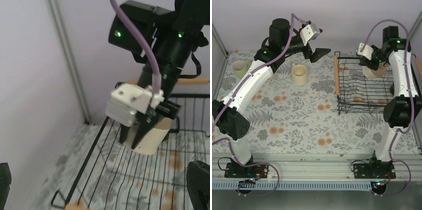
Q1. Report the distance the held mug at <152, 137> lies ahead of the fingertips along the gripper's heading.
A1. 204 mm

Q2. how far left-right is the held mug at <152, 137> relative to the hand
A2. 98 mm to the right

